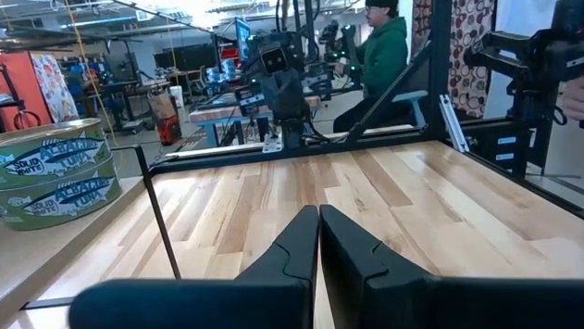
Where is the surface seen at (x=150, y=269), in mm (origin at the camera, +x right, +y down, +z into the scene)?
(-189, 140, 397)

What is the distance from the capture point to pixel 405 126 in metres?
0.824

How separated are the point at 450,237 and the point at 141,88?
523.0 centimetres

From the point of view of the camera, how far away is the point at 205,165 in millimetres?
768

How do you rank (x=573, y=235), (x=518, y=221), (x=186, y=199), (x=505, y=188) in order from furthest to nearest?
1. (x=186, y=199)
2. (x=505, y=188)
3. (x=518, y=221)
4. (x=573, y=235)

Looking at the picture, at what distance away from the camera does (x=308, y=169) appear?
0.673 m

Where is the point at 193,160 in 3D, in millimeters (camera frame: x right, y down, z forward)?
(-256, -10, 783)

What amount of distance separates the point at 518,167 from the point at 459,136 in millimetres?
248

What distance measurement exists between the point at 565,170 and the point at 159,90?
5159mm

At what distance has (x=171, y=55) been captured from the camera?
4.610 meters

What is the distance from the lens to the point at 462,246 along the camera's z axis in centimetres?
36.2

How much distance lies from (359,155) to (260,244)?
38.7cm

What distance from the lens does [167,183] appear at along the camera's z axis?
0.690 metres

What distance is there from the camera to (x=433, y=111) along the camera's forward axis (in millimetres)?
737

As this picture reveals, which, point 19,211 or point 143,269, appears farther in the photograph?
point 143,269

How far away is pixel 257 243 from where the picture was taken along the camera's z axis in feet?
1.391

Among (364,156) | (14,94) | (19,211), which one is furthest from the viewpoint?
(14,94)

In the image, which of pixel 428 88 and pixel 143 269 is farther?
pixel 428 88

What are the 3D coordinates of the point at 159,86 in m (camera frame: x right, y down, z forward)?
(-2.099, -1.232, 4.753)

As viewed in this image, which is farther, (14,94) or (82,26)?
(82,26)

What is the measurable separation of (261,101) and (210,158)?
0.880ft

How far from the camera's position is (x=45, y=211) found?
0.212 metres

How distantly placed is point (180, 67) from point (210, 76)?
2822 millimetres
